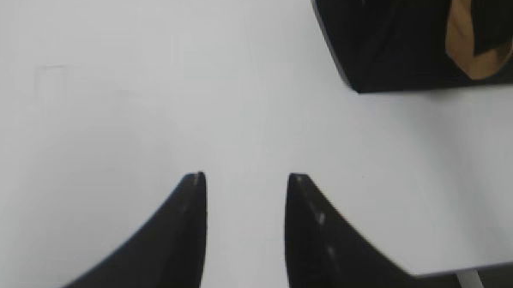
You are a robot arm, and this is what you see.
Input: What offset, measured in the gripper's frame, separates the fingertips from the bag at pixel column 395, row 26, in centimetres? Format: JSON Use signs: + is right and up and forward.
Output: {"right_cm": 11.9, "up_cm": 0.4, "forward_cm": 23.3}
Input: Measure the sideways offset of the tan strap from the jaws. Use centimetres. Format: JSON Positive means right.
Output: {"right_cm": 19.7}
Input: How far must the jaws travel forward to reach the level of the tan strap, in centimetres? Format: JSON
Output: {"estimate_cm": 23.9}
